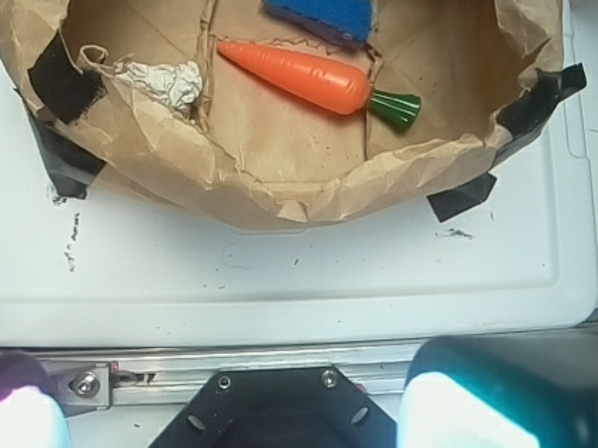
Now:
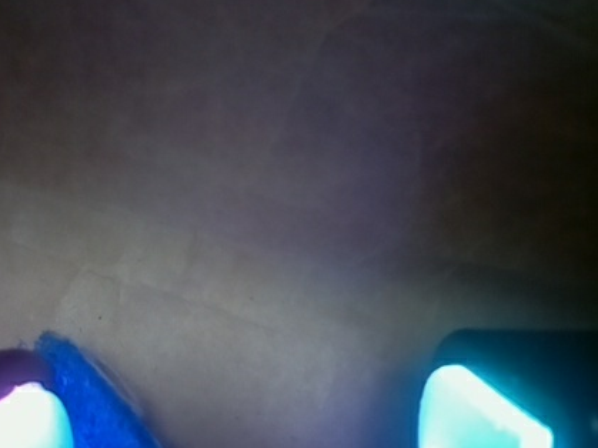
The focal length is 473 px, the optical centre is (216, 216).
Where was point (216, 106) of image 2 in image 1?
out of view
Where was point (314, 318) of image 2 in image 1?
out of view
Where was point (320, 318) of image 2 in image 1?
out of view
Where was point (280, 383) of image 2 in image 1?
out of view
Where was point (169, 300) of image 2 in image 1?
out of view
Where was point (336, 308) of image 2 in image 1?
out of view
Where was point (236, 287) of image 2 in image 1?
out of view
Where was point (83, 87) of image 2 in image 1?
out of view
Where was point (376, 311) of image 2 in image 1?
out of view
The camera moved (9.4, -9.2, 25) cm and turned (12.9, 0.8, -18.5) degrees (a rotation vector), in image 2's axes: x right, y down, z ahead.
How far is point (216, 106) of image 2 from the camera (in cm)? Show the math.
Same point in image 1: out of view, so can't triangulate
Depth ~ 7.3 cm
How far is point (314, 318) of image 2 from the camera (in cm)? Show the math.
Same point in image 1: out of view, so can't triangulate
Depth ~ 8.1 cm
